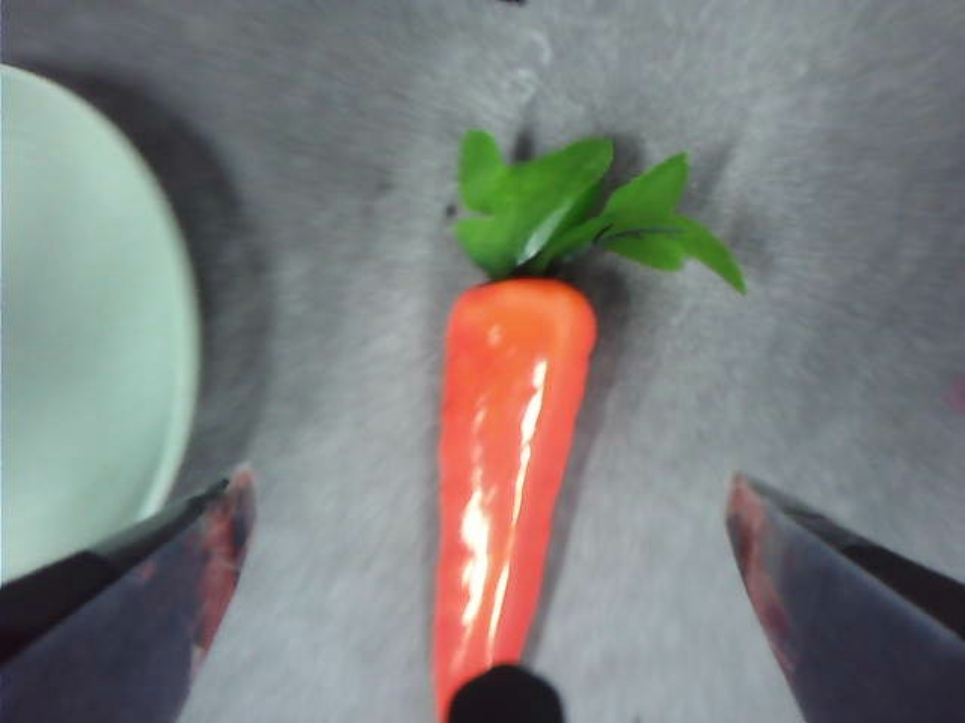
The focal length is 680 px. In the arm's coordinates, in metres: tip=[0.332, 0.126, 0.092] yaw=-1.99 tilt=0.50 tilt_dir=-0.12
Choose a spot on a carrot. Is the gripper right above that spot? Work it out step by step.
Carrot: at (507, 405)
Where the gripper would land: (521, 475)
Offset right in the image ≈ -0.004 m
Offset up in the image ≈ 0.018 m
Image right, in the arm's axes = (cos(yaw), sin(yaw)) = (cos(-1.99), sin(-1.99)) = (-0.407, -0.913)
Image up, in the arm's axes = (-sin(yaw), cos(yaw)) = (0.913, -0.407)
Move = offset right * image right + offset up * image up = -0.004 * (-0.407, -0.913) + 0.018 * (0.913, -0.407) = (0.018, -0.004) m
Goal = tip + move = (0.332, 0.126) + (0.018, -0.004) = (0.350, 0.122) m
Length of the move = sqrt(0.018^2 + (-0.004)^2) = 0.018 m
Lined up (within 0.02 m)? 0.018 < 0.02, so yes
